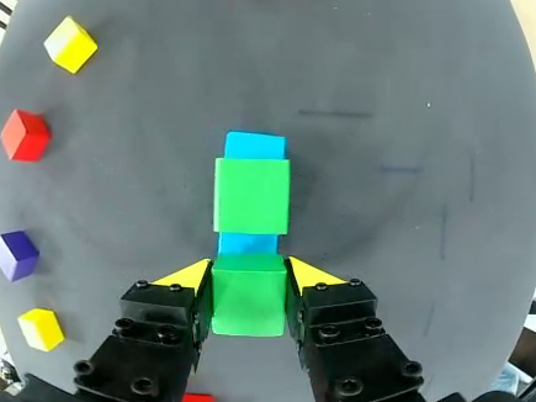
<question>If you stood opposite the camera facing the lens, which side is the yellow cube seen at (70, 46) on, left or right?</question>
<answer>right</answer>
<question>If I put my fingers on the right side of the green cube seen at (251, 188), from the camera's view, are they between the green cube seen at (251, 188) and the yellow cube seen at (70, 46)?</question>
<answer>no</answer>
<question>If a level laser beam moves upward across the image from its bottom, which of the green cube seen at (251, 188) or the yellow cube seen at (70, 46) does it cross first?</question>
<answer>the green cube</answer>
